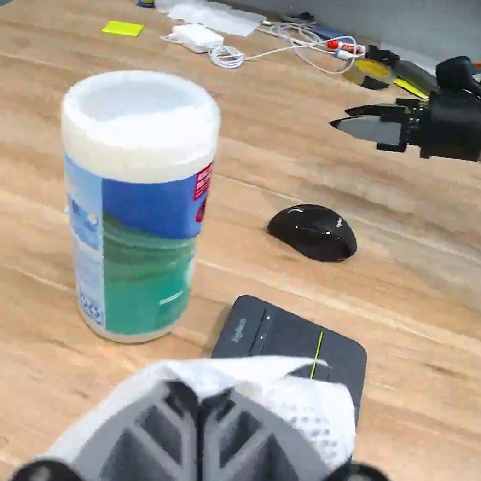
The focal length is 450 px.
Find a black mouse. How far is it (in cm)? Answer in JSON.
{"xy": [316, 231], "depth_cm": 50.7}
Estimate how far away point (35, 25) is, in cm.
92.8
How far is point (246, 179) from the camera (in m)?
0.62
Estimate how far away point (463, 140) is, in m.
0.47
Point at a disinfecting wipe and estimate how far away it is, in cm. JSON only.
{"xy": [141, 133], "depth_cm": 26.8}
